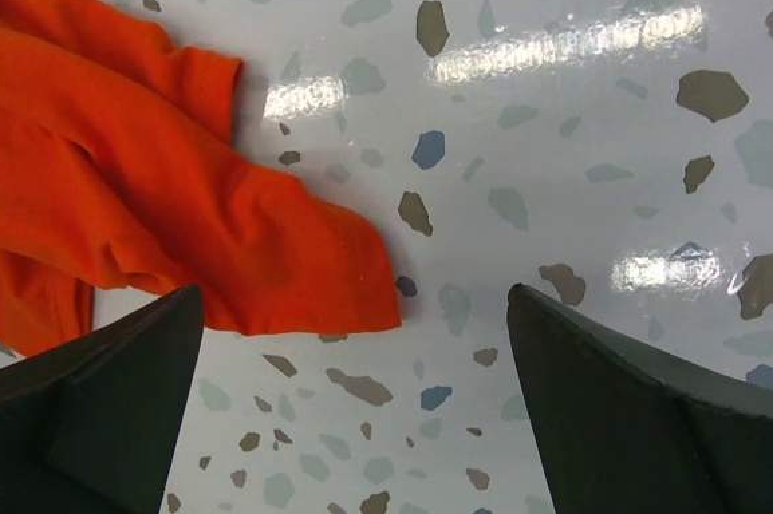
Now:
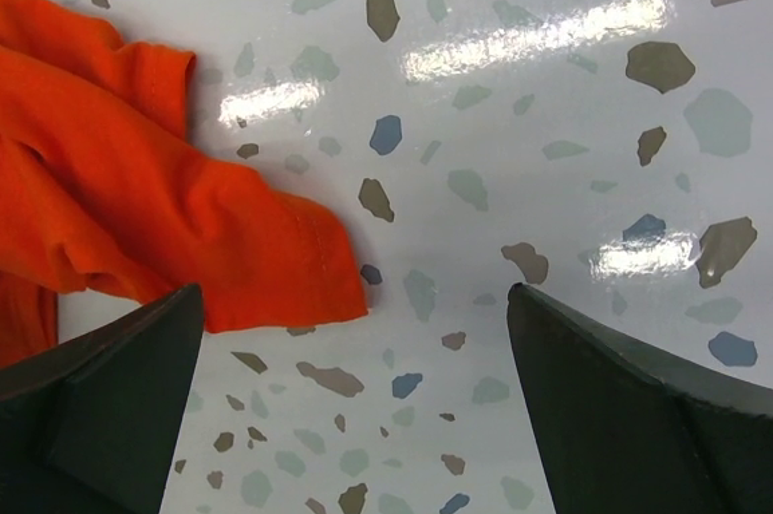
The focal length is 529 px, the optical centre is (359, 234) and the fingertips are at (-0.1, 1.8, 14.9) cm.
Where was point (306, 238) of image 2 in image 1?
[343, 248]
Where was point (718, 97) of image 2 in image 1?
[771, 129]
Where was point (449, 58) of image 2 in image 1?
[496, 76]
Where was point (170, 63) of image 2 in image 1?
[219, 69]
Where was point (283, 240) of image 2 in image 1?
[322, 248]
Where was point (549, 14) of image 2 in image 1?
[601, 37]
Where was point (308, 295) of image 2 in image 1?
[343, 303]
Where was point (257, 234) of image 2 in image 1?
[297, 242]
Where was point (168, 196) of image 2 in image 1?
[211, 199]
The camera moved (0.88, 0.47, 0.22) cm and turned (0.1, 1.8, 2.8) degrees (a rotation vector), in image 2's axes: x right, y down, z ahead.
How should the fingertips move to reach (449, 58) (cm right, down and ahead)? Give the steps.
Same point in image 1: (496, 76)
Lens distortion: small
With the camera's turn undone = (496, 76) rotated by (-0.1, -1.8, -2.8) degrees = (471, 72)
Disparity in x = 471 - 449 = 22 px
Pixels from centre = 471 - 359 = 112 px
Depth = (focal length × move right - pixels from centre × move ahead) / disparity = (529 × 0.88 - 112 × 0.22) / 22 = (465.52 - 24.64) / 22 = 440.88 / 22 = 20.0 cm
Right of the camera = (x - centre x) × depth / focal length = (449 - 359) × 20.0 / 529 = 3.4 cm
Down from the camera = (y - centre y) × depth / focal length = (58 - 234) × 20.0 / 529 = -6.7 cm
Offset = (right, down, depth) - fingertips = (3.4, -6.7, 20.0) - (-0.1, 1.8, 14.9) = (3.5, -8.5, 5.1) cm
Would closing now pinch that exact spot? no
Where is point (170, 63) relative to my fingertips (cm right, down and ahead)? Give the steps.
Same point in image 1: (219, 69)
Lens distortion: small
With the camera's turn undone = (219, 69) rotated by (-0.1, -1.8, -2.8) degrees = (193, 76)
Disparity in x = 193 - 170 = 23 px
Pixels from centre = 193 - 359 = -166 px
Depth = (focal length × move right - pixels from centre × move ahead) / disparity = (529 × 0.88 - (-166) × 0.22) / 23 = (465.52 - (-36.52)) / 23 = 502.04 / 23 = 21.8 cm
Right of the camera = (x - centre x) × depth / focal length = (170 - 359) × 21.8 / 529 = -7.8 cm
Down from the camera = (y - centre y) × depth / focal length = (63 - 234) × 21.8 / 529 = -7.0 cm
Offset = (right, down, depth) - fingertips = (-7.8, -7.0, 21.8) - (-0.1, 1.8, 14.9) = (-7.7, -8.8, 6.9) cm
Would closing now pinch that exact spot? no
